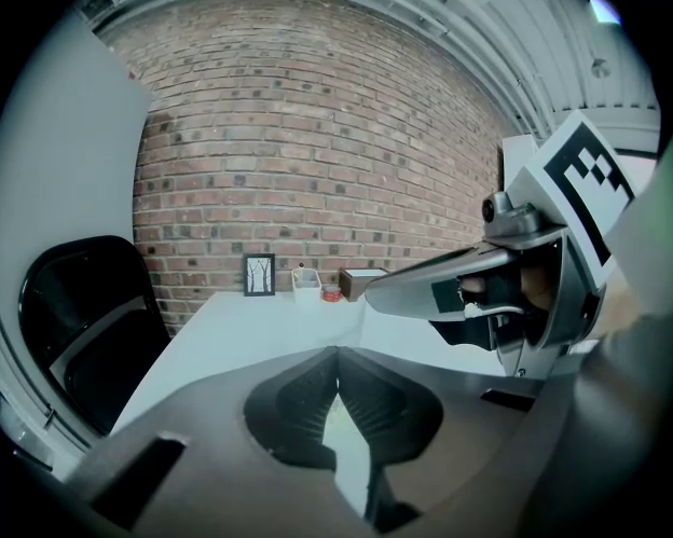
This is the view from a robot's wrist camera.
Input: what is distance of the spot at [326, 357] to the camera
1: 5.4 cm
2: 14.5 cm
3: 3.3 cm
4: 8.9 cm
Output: 4
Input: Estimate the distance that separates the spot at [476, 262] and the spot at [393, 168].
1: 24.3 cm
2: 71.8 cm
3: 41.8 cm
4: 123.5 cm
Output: 2
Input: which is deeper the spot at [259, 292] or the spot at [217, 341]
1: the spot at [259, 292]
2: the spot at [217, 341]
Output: 1
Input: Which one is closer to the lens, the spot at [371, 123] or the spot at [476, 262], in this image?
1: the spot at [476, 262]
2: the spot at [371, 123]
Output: 1
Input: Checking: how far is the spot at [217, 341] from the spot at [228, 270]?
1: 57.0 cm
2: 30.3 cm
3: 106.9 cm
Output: 2
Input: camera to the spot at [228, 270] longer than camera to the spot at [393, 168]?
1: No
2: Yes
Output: 1
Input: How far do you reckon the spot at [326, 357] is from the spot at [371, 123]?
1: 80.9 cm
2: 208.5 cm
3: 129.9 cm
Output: 1
